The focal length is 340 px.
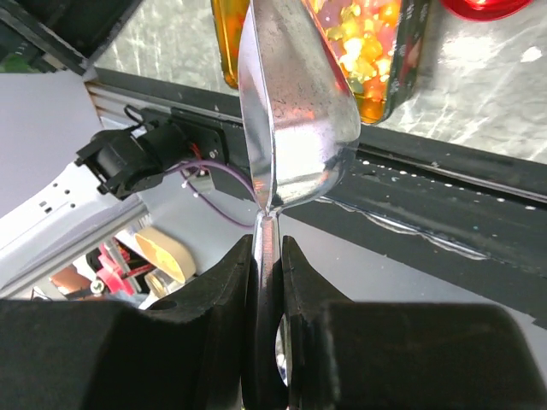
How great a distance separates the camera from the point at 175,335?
1.75 inches

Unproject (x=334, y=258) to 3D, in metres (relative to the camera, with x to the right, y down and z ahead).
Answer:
(0.073, 0.074, 0.453)

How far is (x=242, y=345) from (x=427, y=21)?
0.831 ft

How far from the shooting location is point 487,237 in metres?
0.297

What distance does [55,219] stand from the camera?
1.315 feet

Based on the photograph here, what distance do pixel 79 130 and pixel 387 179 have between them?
0.640 metres

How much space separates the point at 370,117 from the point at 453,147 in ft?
0.256

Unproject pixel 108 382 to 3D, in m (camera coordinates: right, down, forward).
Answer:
(-0.016, 0.017, 0.032)

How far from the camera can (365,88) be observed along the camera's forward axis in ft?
0.945

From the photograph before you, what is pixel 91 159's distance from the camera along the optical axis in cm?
42.4

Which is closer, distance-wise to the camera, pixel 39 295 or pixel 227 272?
pixel 227 272

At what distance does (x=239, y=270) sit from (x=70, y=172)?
40.4cm

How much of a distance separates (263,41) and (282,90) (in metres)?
0.016

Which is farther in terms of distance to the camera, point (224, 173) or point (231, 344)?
point (224, 173)

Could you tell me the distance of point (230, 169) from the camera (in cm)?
47.9

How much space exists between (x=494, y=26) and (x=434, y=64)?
0.043 m

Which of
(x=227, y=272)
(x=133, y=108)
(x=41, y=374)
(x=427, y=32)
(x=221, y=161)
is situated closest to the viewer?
(x=41, y=374)

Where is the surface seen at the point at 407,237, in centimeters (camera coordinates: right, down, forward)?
(13.4, 3.6, 35.3)

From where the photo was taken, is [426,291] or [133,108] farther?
[133,108]

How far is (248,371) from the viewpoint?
3.38 inches

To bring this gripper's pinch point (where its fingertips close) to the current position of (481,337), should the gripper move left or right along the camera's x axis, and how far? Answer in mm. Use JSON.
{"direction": "right", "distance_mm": 24}

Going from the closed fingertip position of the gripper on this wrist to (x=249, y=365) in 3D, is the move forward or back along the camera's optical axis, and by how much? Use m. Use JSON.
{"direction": "back", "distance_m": 0.063}

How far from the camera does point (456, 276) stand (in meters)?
0.339

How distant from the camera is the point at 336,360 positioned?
3.1 centimetres

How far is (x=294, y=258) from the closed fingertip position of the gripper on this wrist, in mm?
36

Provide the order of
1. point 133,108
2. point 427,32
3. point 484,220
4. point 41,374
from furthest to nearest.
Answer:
1. point 133,108
2. point 484,220
3. point 427,32
4. point 41,374

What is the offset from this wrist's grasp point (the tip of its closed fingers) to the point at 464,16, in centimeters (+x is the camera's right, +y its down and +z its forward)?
(12.5, -14.0, 6.7)
